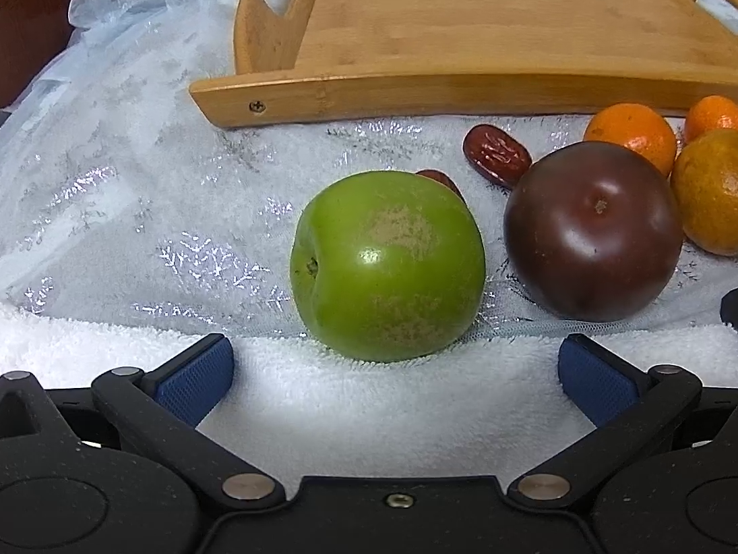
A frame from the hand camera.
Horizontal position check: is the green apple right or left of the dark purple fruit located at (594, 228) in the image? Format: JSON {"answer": "left"}
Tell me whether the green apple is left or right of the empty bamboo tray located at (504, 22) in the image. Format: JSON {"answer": "left"}
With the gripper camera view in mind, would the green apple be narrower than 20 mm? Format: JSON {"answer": false}
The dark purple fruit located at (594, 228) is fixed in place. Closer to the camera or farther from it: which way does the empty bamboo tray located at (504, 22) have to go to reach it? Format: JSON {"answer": "closer"}
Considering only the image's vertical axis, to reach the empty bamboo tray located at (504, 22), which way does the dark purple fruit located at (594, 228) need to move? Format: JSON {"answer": "up"}
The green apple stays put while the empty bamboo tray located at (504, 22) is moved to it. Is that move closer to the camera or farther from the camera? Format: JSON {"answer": "closer"}
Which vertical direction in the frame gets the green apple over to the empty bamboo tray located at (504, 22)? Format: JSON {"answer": "up"}
